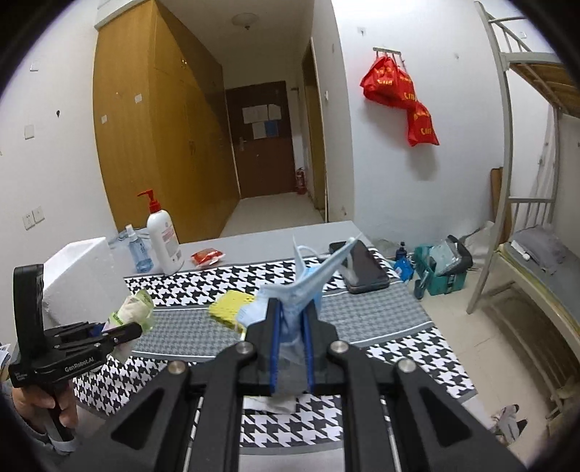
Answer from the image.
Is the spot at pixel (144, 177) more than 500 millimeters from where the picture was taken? Yes
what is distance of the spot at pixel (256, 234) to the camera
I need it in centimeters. Depth: 60.1 centimeters.
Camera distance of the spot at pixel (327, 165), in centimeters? I'd say 192.8 centimeters.
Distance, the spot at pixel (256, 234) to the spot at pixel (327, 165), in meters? Straight line: 1.571 meters.
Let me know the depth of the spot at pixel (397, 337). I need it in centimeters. 25.7 centimeters, roughly.
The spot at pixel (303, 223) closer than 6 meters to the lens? Yes
